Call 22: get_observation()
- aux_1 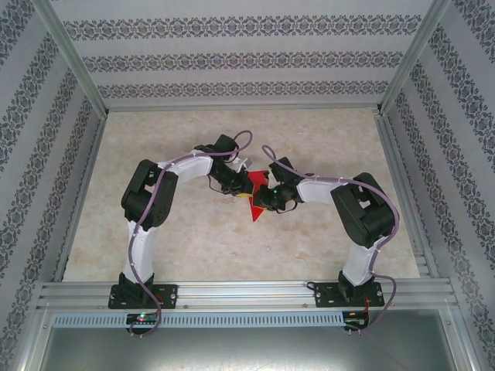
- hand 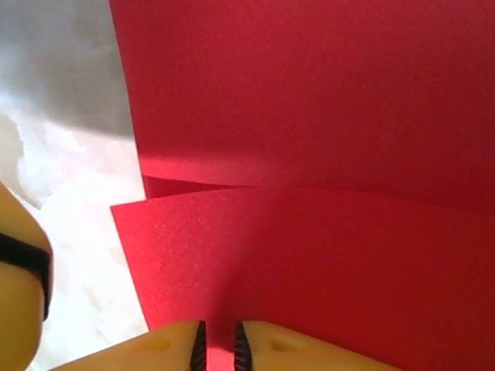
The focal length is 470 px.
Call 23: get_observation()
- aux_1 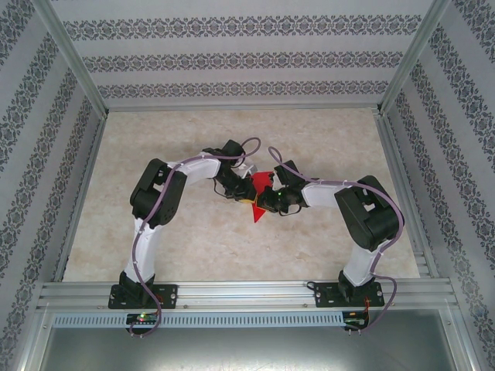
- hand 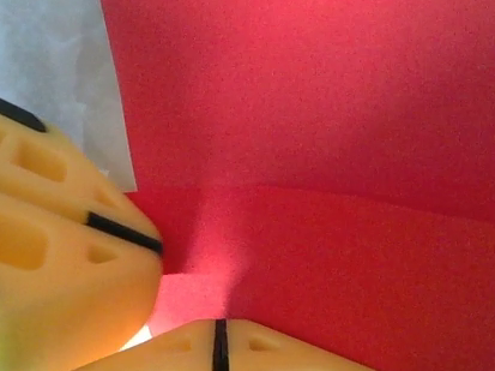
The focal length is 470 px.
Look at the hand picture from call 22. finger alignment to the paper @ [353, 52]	Right: 17 millimeters; up: 58 millimeters
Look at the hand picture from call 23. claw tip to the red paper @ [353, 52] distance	61 millimeters
